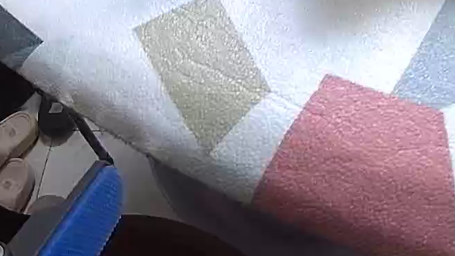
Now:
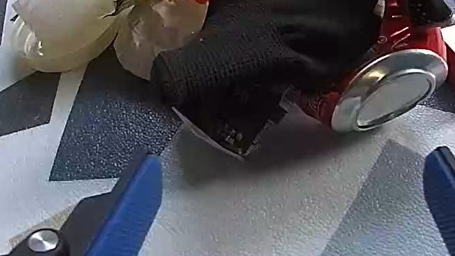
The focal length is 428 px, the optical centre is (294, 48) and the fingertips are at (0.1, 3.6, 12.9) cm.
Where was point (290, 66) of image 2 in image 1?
out of view
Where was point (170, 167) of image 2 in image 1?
out of view
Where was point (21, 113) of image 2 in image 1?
out of view
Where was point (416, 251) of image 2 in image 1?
out of view
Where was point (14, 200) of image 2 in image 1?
[137, 0]
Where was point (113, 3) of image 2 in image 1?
out of view
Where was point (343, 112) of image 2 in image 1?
out of view
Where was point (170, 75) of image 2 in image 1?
out of view
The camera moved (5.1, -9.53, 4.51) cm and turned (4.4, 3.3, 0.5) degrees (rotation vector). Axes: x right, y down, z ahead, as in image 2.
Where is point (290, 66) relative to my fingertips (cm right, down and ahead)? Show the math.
In image 1: out of view, so can't triangulate
Estimated depth ≈ 19.2 cm
Right of the camera = (x - centre x) * depth / focal length = (290 - 294) * 19.2 / 428 = -0.2 cm
Down from the camera = (y - centre y) * depth / focal length = (66 - 48) * 19.2 / 428 = 0.8 cm
From the fingertips = (right, down, depth) - fingertips = (-0.2, 0.8, 19.2) - (0.1, 3.6, 12.9) = (-0.3, -2.8, 6.3) cm
Between the fingers? no
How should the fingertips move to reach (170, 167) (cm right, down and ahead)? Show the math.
In image 1: out of view, so can't triangulate
Estimated depth ≈ 21.8 cm
Right of the camera ≈ -6.7 cm
Down from the camera ≈ 6.4 cm
From the fingertips = (right, down, depth) - fingertips = (-6.7, 6.4, 21.8) - (0.1, 3.6, 12.9) = (-6.8, 2.8, 8.9) cm
Between the fingers? no
